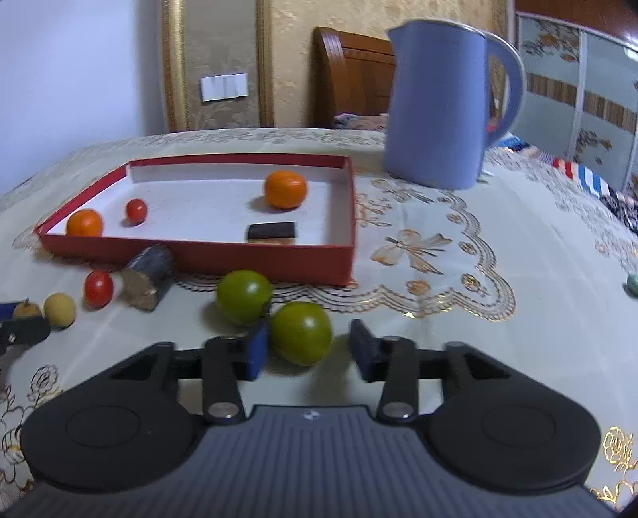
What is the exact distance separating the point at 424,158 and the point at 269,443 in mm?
380

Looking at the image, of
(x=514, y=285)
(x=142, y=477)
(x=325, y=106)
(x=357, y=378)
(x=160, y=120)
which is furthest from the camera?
(x=325, y=106)

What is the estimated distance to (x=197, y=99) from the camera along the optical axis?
88.4 cm

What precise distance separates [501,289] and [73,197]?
57.3cm

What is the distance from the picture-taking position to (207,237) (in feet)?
0.836

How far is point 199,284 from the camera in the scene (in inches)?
8.10

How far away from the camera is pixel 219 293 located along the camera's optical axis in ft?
0.551

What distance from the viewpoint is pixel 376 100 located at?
4.101ft

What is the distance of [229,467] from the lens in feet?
0.131

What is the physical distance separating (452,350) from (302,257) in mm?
123

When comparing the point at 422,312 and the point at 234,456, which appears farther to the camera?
the point at 422,312

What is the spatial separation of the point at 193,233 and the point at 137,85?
933 mm

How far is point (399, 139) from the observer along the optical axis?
0.372 m

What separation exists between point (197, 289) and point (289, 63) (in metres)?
1.166

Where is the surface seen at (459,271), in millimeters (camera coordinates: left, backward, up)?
(-119, -216, -16)

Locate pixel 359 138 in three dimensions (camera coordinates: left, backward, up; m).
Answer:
(-0.098, -0.564, 0.230)

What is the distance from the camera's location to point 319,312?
0.151 metres

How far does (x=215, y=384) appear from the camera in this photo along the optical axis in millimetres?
67

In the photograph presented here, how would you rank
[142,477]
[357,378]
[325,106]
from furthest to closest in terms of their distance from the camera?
[325,106], [357,378], [142,477]

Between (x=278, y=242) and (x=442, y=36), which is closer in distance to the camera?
(x=278, y=242)

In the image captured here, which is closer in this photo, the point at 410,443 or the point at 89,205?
the point at 410,443

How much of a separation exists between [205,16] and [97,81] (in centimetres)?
44.0

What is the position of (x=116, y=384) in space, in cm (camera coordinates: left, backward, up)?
(4.8, -5.7, -3.3)
